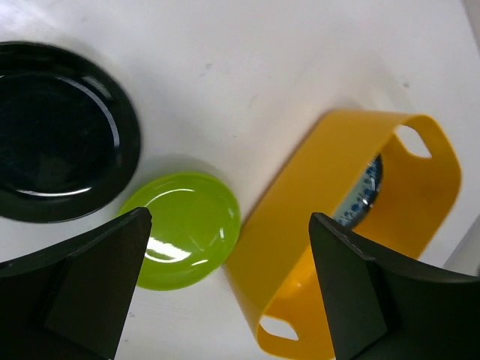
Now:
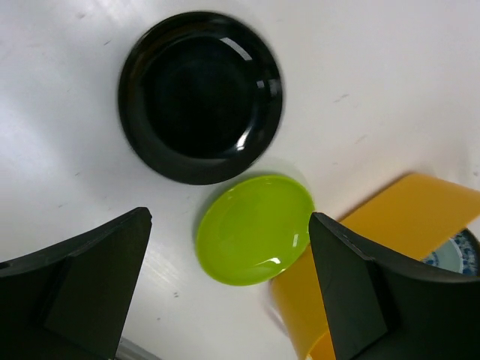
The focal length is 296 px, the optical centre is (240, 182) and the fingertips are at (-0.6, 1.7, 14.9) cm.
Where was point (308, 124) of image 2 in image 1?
[180, 108]
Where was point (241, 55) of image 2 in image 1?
[54, 75]
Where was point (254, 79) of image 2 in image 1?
[83, 92]
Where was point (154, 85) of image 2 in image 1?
out of view
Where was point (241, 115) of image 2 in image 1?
[95, 132]
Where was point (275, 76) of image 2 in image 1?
[103, 80]
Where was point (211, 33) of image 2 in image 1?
out of view
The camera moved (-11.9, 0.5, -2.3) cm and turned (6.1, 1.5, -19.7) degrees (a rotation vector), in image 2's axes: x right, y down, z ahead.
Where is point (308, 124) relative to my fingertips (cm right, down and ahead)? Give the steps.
Match in image 1: (180, 108)
Lens distortion: small
Corrected for the turn = (180, 108) rotated by (-6.1, -1.5, 19.7) degrees = (196, 123)
Parallax in x = 196 - 308 = -112 px
Pixels from centre = 196 - 240 = -44 px
Depth = (focal length × move right - pixels from centre × move ahead) / parallax = (296 × (-11.9) - (-44) × (-2.3)) / (-112) = (-3522.4 - 101.2) / (-112) = -3623.6 / (-112) = 32.4 cm
Right of the camera = (x - centre x) × depth / focal length = (308 - 240) × 32.4 / 296 = 7.4 cm
Down from the camera = (y - centre y) × depth / focal length = (124 - 182) × 32.4 / 296 = -6.3 cm
Offset = (right, down, depth) - fingertips = (7.4, -6.3, 32.4) - (-0.6, 1.7, 14.9) = (8.0, -8.0, 17.5) cm
Would the fingertips close on that exact spot? no
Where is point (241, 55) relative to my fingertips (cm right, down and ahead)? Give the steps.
Match in image 1: (54, 75)
Lens distortion: small
Corrected for the turn = (54, 75) rotated by (-6.1, -1.5, 19.7) degrees = (92, 52)
Parallax in x = 92 - 241 = -149 px
Pixels from centre = 92 - 240 = -148 px
Depth = (focal length × move right - pixels from centre × move ahead) / parallax = (296 × (-11.9) - (-148) × (-2.3)) / (-149) = (-3522.4 - 340.4) / (-149) = -3862.8 / (-149) = 25.9 cm
Right of the camera ≈ 0.2 cm
Down from the camera ≈ -11.3 cm
Offset = (right, down, depth) - fingertips = (0.2, -11.3, 25.9) - (-0.6, 1.7, 14.9) = (0.8, -13.0, 11.0) cm
Would the fingertips close on that exact spot? no
